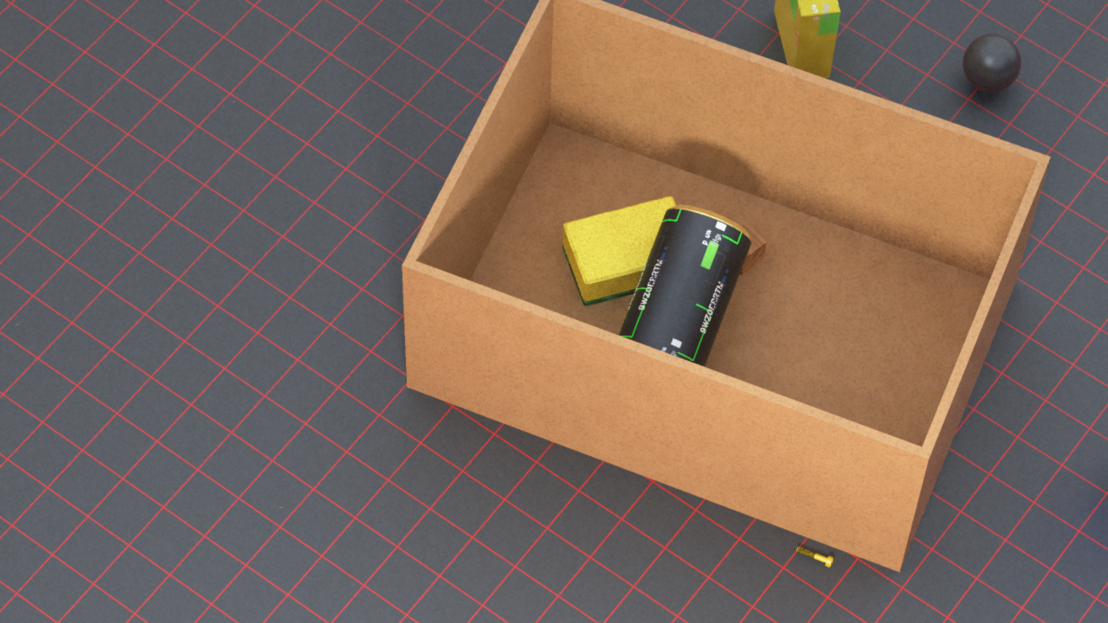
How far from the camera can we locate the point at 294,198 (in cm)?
240.9

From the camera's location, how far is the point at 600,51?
2.34 metres

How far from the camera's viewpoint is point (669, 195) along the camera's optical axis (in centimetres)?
241.3

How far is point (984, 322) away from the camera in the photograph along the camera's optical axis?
7.139ft

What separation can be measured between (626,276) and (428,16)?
0.30 meters

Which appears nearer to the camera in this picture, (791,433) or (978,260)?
(791,433)

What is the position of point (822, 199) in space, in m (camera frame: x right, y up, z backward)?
(0.200, 0.083, -2.382)

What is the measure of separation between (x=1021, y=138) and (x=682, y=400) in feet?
1.40

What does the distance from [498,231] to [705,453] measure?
272 millimetres

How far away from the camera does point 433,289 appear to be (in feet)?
7.19

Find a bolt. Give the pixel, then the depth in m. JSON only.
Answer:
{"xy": [816, 556], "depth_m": 2.259}

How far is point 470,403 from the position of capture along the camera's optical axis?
2.31m

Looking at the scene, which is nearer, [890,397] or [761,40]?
[890,397]

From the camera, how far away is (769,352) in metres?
2.35

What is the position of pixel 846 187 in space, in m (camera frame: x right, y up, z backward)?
(0.215, 0.091, -2.357)

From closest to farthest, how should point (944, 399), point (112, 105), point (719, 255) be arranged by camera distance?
point (944, 399) < point (719, 255) < point (112, 105)

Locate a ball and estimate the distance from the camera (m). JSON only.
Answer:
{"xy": [991, 62], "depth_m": 2.435}

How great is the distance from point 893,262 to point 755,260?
0.10m

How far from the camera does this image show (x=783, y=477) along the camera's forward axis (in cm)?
221.3
